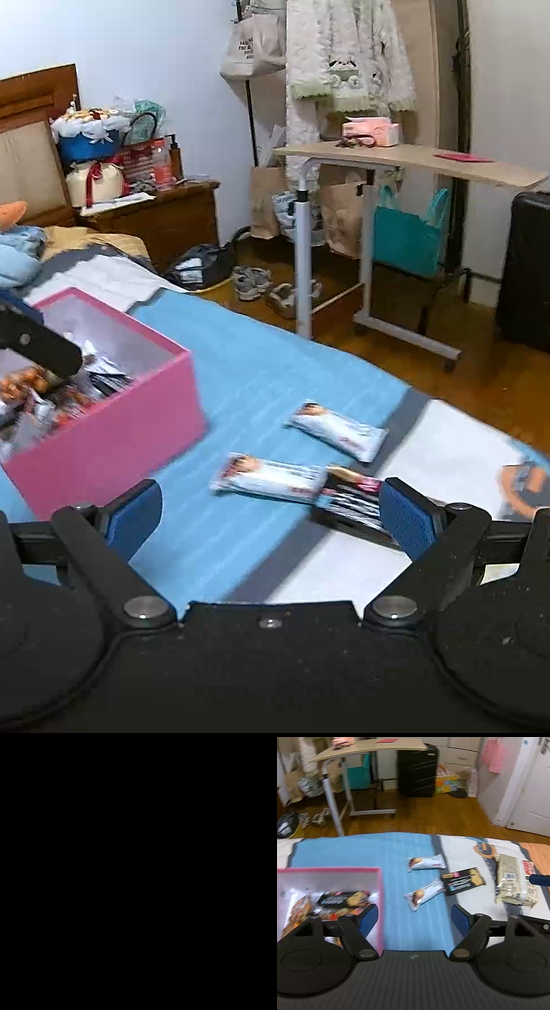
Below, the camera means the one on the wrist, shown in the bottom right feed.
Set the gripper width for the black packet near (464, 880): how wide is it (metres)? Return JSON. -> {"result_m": 0.055}
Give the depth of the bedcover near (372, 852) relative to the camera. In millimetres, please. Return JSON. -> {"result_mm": 467}
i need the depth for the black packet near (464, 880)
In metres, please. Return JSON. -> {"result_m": 0.398}
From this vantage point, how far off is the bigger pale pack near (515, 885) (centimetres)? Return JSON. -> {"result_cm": 37.2}
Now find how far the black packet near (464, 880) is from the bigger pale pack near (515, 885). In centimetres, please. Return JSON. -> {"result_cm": 15.1}
